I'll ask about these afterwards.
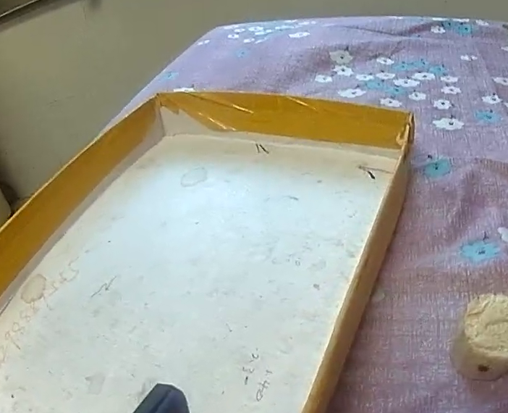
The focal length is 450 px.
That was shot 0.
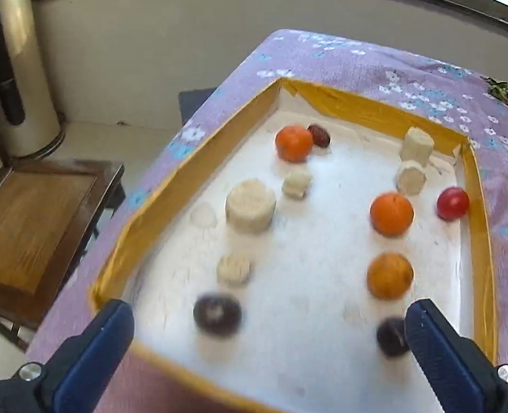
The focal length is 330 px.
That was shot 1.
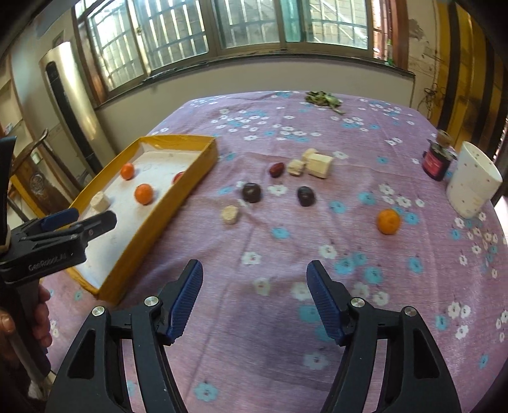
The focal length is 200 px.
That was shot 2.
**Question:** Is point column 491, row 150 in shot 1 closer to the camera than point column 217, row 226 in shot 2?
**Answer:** nope

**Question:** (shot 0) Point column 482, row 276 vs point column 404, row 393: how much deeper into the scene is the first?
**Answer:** about 1.3 inches

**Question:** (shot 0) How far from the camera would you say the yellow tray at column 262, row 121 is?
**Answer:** about 14.1 inches

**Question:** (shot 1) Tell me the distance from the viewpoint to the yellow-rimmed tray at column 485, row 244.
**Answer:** about 7.8 inches

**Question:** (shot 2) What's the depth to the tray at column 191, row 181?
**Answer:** about 11.1 inches

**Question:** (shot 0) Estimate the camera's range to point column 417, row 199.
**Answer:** about 11.1 inches

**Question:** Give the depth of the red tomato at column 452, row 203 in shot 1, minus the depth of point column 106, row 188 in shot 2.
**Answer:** -3.4 inches

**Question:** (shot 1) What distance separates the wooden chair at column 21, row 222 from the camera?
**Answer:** about 23.6 inches

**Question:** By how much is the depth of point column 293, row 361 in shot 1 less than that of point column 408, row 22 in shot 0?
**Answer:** 16.0 inches

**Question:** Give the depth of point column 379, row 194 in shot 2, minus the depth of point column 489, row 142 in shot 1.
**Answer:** -5.3 inches

